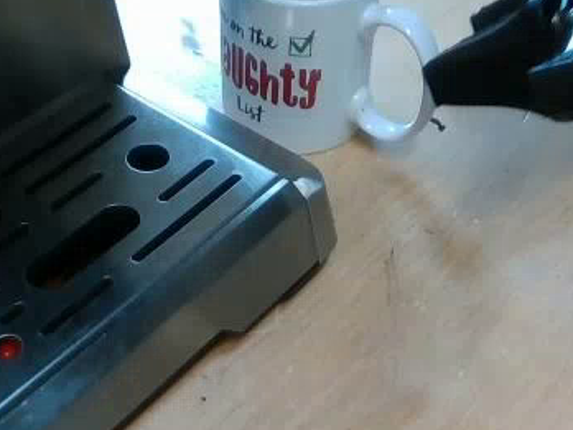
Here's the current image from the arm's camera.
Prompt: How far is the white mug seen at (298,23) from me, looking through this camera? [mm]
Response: 478

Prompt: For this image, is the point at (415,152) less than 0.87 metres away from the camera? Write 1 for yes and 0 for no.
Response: 1

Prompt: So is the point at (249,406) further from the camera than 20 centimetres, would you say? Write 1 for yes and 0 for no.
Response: 1

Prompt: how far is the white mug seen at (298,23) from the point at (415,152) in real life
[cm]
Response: 10.8

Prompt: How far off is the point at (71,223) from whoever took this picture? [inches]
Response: 16.3

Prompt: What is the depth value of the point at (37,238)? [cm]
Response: 40.8

